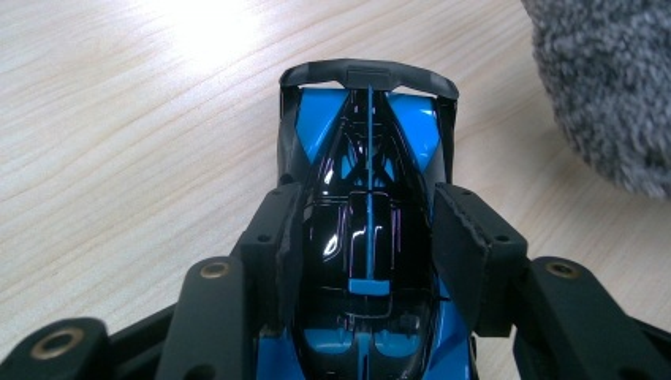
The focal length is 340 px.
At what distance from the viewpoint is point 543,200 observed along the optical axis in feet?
0.50

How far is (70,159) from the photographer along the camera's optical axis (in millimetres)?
145

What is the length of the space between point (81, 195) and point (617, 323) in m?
0.17

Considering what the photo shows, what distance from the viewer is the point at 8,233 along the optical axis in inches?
5.12

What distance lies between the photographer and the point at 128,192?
0.462 feet

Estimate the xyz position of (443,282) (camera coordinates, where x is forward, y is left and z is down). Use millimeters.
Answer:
(89, -28, 24)

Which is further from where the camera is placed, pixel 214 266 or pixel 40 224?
pixel 40 224

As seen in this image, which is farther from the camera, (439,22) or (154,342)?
(439,22)

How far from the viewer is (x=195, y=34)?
0.18 meters

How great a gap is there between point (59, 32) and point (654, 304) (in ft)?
0.99

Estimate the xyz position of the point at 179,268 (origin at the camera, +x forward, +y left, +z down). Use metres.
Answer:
(0.129, 0.059, 0.029)

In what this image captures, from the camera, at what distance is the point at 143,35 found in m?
0.18

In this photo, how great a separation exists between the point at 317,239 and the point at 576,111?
0.10 metres

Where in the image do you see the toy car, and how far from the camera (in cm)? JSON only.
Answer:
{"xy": [367, 197], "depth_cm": 9.3}

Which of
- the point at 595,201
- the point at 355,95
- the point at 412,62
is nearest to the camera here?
the point at 355,95

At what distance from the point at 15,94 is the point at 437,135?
189mm

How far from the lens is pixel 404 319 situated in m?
0.09

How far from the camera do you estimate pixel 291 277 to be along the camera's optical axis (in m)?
0.08
